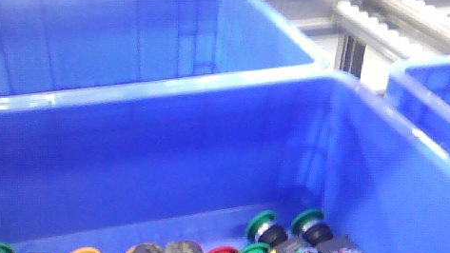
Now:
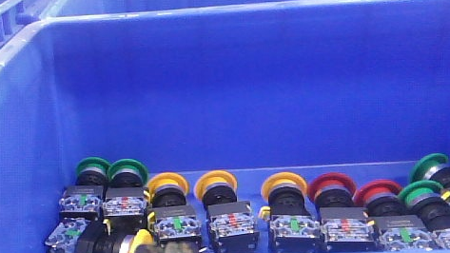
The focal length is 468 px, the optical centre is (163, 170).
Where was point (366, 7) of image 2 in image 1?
[203, 95]
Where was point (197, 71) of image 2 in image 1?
[55, 155]
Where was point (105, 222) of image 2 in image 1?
out of view
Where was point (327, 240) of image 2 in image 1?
out of view
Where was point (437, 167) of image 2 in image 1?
[267, 224]
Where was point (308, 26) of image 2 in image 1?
[155, 112]
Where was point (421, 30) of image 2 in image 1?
[250, 111]
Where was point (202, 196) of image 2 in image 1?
out of view
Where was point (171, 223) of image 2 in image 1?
out of view
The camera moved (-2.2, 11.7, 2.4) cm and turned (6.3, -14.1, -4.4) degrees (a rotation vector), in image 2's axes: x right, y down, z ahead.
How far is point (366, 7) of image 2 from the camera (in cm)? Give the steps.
Same point in image 1: (203, 95)
Lens distortion: small
Corrected for the turn = (203, 95) rotated by (-6.3, 14.1, 4.4) degrees = (327, 153)
Shift in y = 153 - 7 = 146 px
Pixels from centre = 153 - 170 = -17 px
Depth = (focal length * move down - pixels from centre * move ahead) / shift = (468 * 11.7 - (-17) * 2.4) / 146 = (5475.6 - (-40.8)) / 146 = 5516.4 / 146 = 37.8 cm
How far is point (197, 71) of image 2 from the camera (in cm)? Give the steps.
Same point in image 1: (55, 155)
Lens distortion: small
Corrected for the turn = (55, 155) rotated by (-6.3, 14.1, 4.4) degrees = (171, 203)
Shift in y = 203 - 71 = 132 px
Pixels from centre = 203 - 170 = 33 px
Depth = (focal length * move down - pixels from centre * move ahead) / shift = (468 * 11.7 - 33 * 2.4) / 132 = (5475.6 - 79.2) / 132 = 5396.4 / 132 = 40.9 cm
